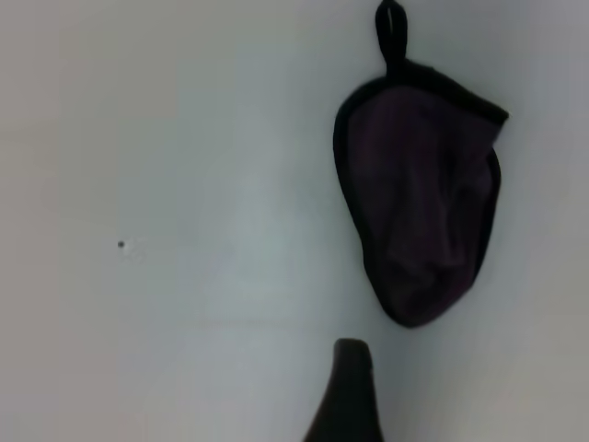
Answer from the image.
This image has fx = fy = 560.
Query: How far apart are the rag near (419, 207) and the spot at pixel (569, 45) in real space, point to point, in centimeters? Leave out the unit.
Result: 14.2
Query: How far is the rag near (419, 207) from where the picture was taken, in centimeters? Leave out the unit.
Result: 36.3
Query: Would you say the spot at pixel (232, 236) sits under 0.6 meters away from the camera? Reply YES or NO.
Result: YES.
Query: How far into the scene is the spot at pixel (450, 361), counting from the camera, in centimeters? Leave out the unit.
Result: 41.4
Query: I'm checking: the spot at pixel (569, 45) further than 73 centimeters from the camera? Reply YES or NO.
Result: NO.
